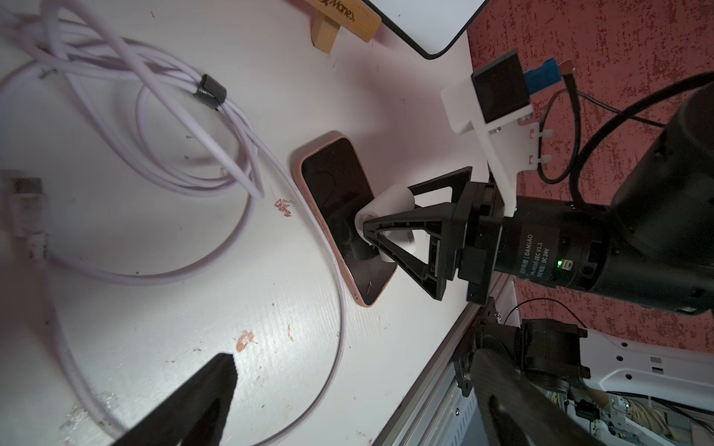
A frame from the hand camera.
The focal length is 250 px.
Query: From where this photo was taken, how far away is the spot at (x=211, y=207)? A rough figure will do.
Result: 16 centimetres, roughly.
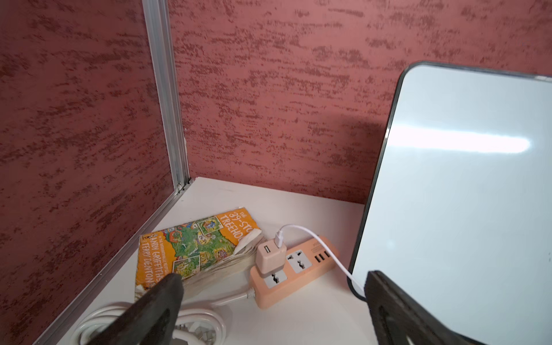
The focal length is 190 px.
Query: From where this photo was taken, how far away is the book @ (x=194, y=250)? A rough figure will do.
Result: 32 centimetres, roughly.
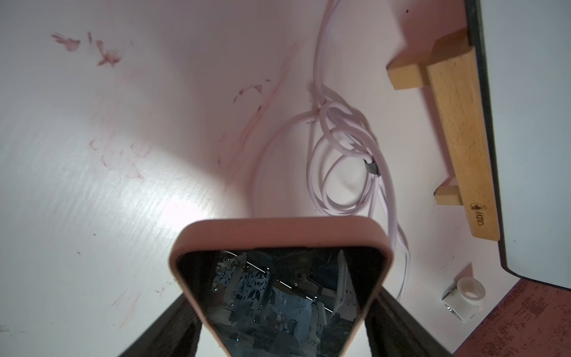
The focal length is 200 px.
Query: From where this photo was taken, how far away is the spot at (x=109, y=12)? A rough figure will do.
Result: 10 centimetres, roughly.
